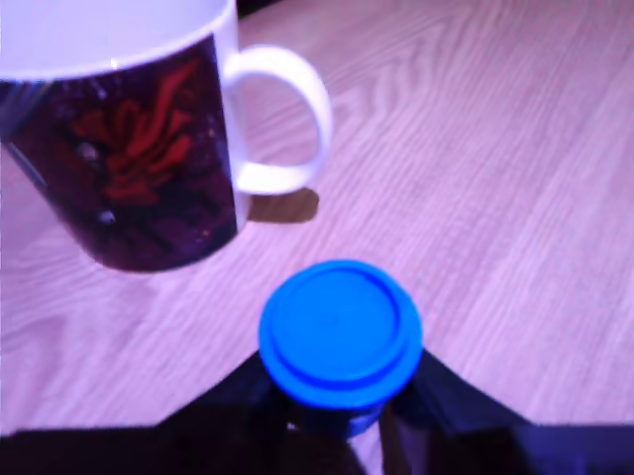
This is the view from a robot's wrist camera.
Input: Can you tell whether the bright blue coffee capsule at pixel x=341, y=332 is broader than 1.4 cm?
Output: Yep
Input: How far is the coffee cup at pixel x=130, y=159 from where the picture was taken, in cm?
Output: From where the picture was taken, the coffee cup at pixel x=130, y=159 is about 12.4 cm away.
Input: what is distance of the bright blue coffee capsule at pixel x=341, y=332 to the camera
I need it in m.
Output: From the viewpoint of this photo, the bright blue coffee capsule at pixel x=341, y=332 is 0.086 m away.
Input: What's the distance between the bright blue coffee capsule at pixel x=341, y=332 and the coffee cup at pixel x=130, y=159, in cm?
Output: distance from the bright blue coffee capsule at pixel x=341, y=332 to the coffee cup at pixel x=130, y=159 is roughly 7.9 cm
